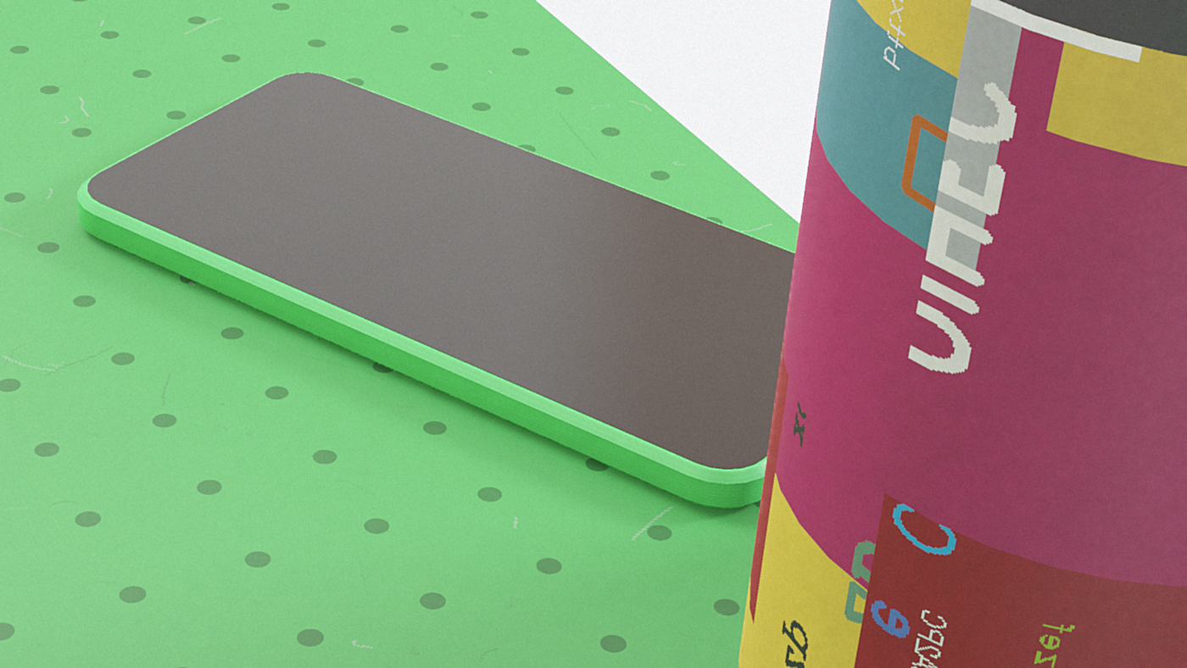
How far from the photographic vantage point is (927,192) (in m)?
0.225

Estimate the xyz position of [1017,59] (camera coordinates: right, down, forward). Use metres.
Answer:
(0.040, -0.026, 0.211)

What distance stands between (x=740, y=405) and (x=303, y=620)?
0.296 ft

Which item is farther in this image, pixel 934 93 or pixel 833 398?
pixel 833 398

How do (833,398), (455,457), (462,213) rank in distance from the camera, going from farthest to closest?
(462,213) > (455,457) > (833,398)

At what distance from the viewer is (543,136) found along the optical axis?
0.498 m

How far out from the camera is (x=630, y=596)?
0.369 metres

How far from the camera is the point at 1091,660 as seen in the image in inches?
9.48

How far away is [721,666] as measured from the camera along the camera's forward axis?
356mm

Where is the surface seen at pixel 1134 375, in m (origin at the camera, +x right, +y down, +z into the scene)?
(0.053, 0.004, 0.222)

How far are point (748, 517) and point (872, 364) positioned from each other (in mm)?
151

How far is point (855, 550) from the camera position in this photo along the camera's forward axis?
252mm

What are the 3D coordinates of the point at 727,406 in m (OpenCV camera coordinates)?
(0.024, 0.013, 0.402)

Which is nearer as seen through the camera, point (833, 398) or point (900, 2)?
point (900, 2)

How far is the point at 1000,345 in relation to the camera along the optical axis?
0.742 ft

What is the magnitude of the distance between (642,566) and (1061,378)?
0.160 meters

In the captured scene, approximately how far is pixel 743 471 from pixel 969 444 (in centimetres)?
15.4

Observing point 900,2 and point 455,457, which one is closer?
point 900,2

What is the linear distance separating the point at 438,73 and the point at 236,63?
0.046m

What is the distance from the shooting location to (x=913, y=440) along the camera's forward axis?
239 mm

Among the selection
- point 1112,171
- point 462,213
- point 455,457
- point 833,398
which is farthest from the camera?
point 462,213

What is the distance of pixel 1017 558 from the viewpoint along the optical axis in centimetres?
23.7

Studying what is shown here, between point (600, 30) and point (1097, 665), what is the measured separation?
0.328 meters
